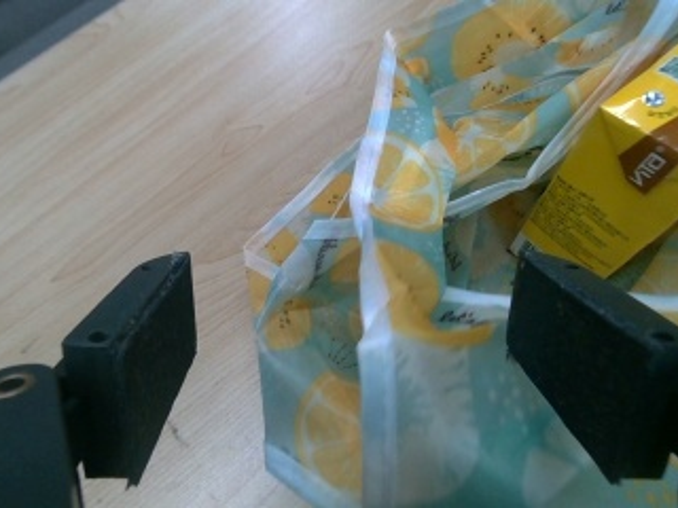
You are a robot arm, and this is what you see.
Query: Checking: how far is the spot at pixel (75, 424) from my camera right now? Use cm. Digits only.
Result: 6.5
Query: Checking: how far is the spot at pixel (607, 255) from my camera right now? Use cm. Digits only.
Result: 18.9
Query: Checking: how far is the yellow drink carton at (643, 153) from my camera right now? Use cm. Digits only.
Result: 14.8
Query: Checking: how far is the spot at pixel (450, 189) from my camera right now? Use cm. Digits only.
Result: 16.7
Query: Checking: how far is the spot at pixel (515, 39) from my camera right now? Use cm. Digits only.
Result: 20.2
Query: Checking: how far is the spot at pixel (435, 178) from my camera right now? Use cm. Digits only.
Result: 16.5
